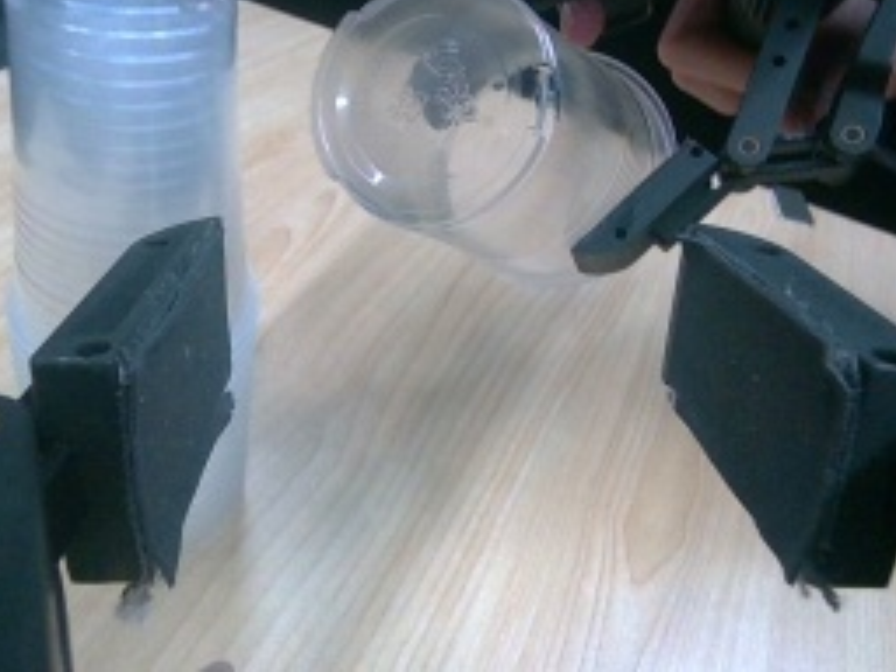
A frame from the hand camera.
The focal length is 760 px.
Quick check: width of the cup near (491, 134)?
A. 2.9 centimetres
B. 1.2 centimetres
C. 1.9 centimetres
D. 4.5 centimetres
D
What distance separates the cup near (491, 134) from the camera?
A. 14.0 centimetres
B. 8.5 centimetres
A
